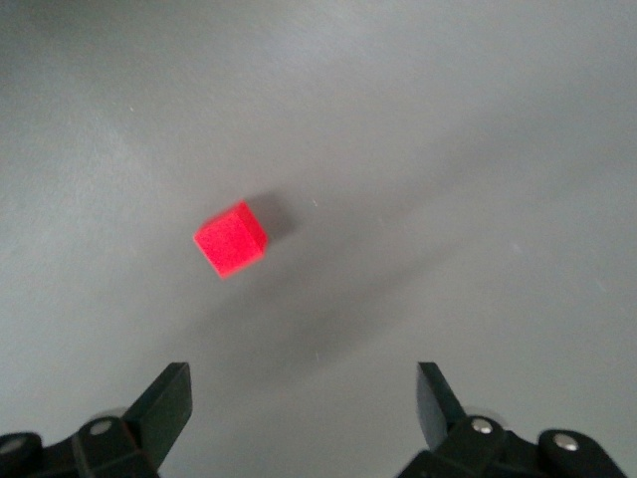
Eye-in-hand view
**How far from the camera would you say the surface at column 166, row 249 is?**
29.4 cm, roughly.

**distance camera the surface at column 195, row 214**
Depth: 28.6 cm.

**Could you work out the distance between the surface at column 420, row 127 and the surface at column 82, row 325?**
That's roughly 30.8 cm.

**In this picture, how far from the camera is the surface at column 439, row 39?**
Roughly 25.4 cm.

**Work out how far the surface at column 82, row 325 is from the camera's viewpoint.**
Approximately 31.3 cm.

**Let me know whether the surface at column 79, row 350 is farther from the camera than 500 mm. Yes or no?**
no

